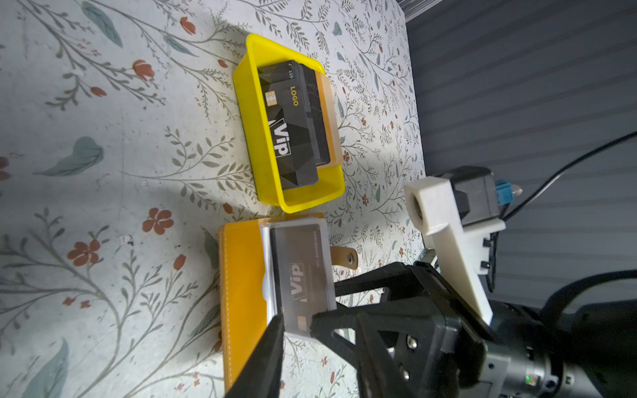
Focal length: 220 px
Compute the depth of the small yellow tray seen at (303, 203) in camera coordinates. Report lengths in inches. Digits only. 7.6
Of the two, the Vip credit card seen at (299, 269) and the mustard card holder seen at (241, 293), which one is farther back? Vip credit card
What is the distance between the camera and the surface at (358, 328) in inches? Digits only. 3.4
